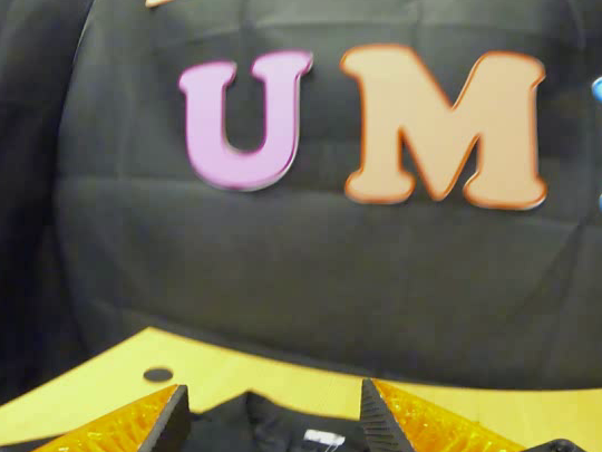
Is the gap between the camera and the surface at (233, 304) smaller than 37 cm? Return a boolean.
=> false
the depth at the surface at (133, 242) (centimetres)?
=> 79.1 cm
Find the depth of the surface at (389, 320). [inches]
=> 24.0 in
